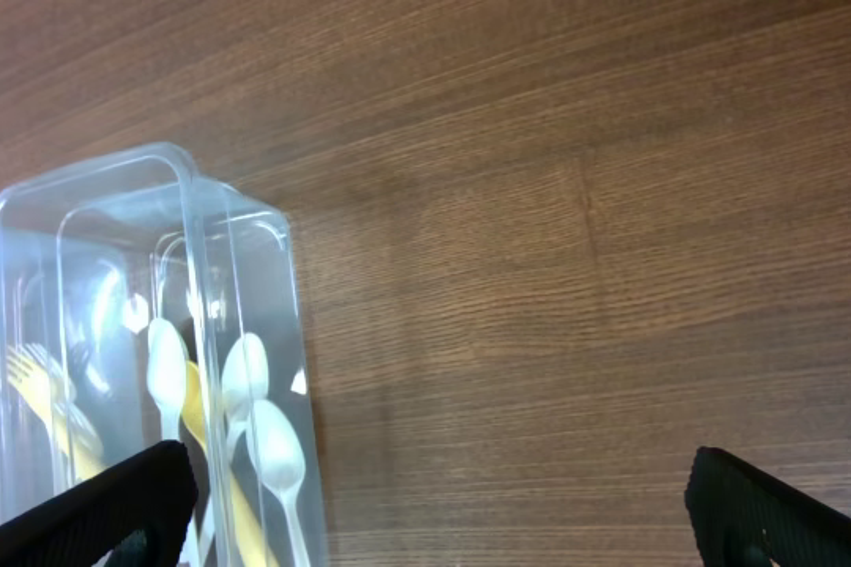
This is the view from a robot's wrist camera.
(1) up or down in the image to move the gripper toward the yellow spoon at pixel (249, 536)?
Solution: down
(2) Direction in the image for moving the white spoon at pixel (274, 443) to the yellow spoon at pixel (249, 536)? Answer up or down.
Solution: down
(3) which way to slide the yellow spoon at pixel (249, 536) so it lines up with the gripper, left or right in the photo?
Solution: right
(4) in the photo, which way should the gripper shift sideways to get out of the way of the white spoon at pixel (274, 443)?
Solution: right
